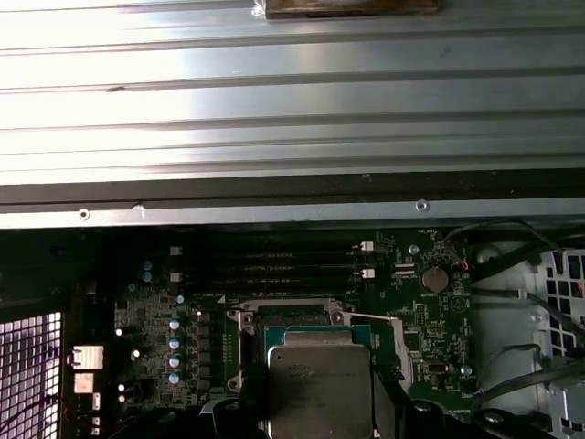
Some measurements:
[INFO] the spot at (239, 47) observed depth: 13.4 inches
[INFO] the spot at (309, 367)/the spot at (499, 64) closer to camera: the spot at (309, 367)
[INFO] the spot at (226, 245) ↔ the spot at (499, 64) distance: 11.6 inches
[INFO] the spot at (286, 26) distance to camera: 13.4 inches
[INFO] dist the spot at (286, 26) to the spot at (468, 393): 13.9 inches
